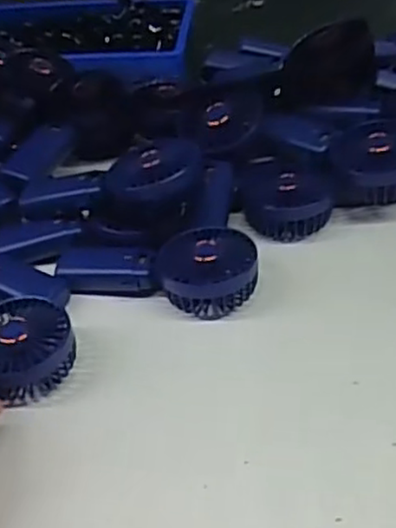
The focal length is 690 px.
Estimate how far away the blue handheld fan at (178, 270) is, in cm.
61.2
